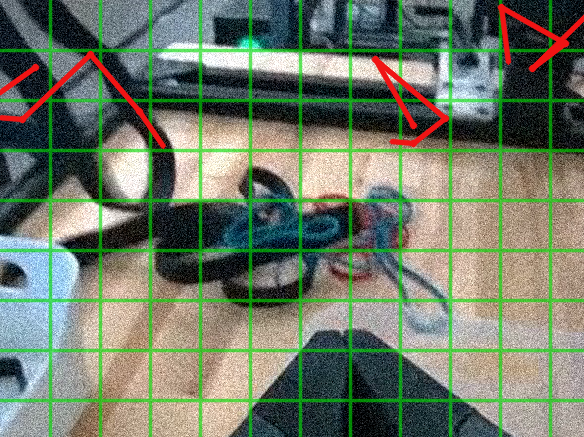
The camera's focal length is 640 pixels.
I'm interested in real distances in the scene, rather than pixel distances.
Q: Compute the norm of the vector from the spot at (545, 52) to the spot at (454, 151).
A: ~0.106 metres
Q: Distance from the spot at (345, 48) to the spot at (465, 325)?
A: ~2.226 metres
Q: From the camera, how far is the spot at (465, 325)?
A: ~0.375 metres
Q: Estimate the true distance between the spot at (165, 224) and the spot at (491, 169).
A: ~0.272 metres
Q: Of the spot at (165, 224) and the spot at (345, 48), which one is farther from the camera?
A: The spot at (345, 48)
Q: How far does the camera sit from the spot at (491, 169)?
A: ~0.531 metres
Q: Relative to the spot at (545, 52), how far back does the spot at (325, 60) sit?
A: ~0.205 metres
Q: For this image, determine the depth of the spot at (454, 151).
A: ~0.558 metres
